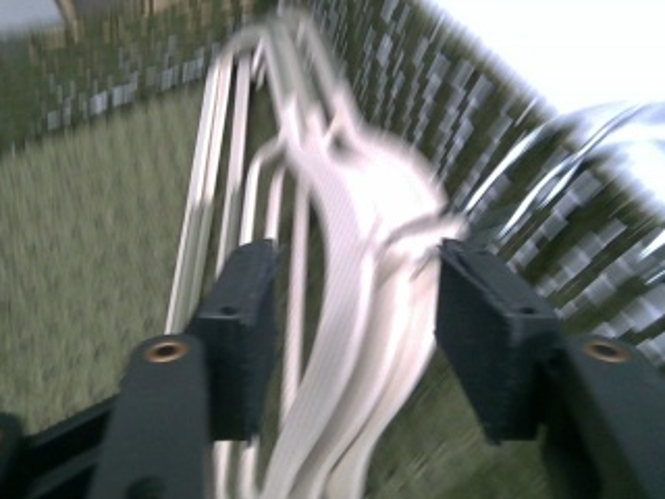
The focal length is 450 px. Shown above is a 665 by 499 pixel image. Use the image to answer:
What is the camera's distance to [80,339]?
0.730 ft

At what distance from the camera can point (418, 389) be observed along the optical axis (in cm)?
21.4

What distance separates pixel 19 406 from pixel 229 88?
0.229 m

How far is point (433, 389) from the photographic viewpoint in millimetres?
214

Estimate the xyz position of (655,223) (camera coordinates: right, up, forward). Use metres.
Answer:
(0.092, 0.007, 0.132)

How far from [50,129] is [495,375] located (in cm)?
31.8

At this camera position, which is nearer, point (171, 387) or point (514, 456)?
point (171, 387)

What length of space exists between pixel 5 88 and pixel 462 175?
0.263 metres

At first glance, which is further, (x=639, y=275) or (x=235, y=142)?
(x=235, y=142)

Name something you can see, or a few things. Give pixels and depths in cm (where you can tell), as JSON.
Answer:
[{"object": "basket floor", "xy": [25, 260], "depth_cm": 24.3}, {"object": "hangers", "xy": [346, 292]}]

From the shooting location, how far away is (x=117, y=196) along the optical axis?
266mm

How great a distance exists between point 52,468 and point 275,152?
0.806 feet

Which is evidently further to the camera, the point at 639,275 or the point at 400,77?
the point at 400,77

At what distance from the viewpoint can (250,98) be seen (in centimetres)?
31.0

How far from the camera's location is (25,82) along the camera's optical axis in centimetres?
25.9

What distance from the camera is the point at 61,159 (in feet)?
0.915

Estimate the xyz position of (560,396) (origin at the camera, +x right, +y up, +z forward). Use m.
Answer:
(0.033, -0.022, 0.068)

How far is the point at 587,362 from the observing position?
0.213 ft
